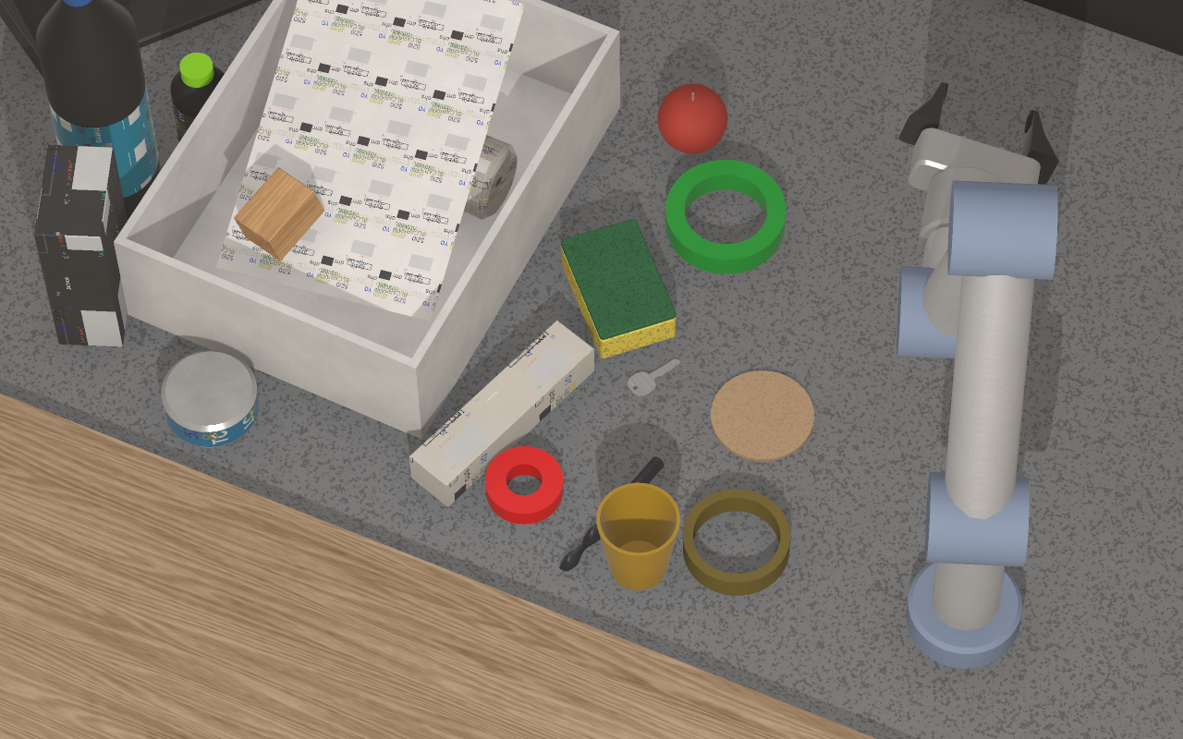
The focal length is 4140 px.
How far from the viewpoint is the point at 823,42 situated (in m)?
3.898

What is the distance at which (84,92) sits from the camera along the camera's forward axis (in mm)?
3621

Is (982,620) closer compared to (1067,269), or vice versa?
(982,620)

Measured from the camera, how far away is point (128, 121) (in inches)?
144.79

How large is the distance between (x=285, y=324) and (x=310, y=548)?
2.983 ft

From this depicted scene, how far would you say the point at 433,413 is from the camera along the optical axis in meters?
3.678

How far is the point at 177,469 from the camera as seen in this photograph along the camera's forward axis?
4551mm

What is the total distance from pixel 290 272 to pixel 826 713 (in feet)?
2.039

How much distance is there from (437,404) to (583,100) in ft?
1.013

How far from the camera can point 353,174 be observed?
12.123 feet

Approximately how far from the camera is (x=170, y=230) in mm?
3741

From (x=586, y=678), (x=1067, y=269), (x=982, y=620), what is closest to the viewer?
(x=982, y=620)

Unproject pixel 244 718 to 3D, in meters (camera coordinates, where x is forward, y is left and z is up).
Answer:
(4.390, 0.368, -0.370)

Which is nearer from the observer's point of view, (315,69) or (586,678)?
(315,69)

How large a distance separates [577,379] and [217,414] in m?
0.321

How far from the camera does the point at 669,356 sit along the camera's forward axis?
12.197ft

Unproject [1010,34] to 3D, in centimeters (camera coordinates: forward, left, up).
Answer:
(390.0, -39.5, 31.6)

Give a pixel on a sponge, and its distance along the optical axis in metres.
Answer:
(618, 288), 3.711 metres
